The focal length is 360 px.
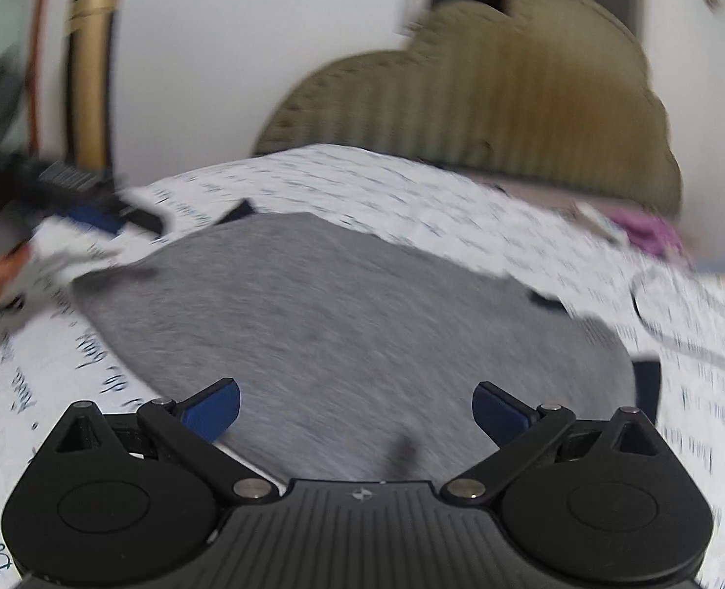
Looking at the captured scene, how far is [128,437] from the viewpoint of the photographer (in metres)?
0.08

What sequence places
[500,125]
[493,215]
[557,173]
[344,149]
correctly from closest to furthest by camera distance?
[493,215], [344,149], [500,125], [557,173]

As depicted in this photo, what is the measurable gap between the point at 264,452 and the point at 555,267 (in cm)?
41.9

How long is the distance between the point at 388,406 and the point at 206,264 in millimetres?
191

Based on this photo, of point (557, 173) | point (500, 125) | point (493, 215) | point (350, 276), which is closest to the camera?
point (350, 276)

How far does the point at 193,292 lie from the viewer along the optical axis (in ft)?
0.87

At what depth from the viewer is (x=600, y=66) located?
3.068ft

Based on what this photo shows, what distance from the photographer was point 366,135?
954mm

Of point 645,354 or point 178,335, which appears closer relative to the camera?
point 178,335

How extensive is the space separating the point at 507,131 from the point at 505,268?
0.85 meters

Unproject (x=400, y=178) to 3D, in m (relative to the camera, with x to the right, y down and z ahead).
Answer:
(0.071, -0.219, 0.661)

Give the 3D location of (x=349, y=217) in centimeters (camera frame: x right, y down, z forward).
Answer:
(-1.7, -9.9, 46.0)

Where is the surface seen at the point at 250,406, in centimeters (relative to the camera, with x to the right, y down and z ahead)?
(-6.4, 6.4, 19.4)

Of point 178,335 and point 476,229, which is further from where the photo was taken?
point 476,229

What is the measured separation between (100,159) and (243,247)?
681mm

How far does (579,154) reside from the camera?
1.13 m

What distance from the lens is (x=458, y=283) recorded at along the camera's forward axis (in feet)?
1.09

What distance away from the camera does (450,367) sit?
23.9 centimetres

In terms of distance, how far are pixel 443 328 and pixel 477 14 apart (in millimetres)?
1044

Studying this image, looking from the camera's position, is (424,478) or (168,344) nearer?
(424,478)

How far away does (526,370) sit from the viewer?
23.2cm

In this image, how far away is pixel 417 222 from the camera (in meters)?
0.48

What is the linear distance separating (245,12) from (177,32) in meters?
0.19
